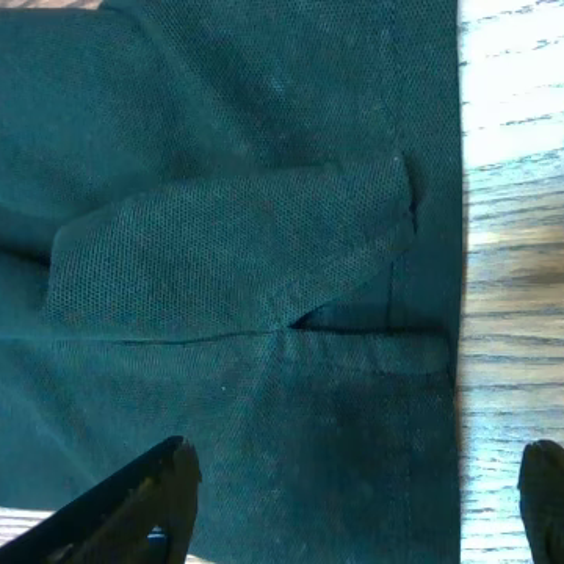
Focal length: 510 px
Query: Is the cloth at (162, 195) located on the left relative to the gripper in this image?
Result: yes
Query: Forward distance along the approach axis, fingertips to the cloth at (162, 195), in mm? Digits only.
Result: 76
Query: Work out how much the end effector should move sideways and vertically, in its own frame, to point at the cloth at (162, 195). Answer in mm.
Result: left: 59; up: 31
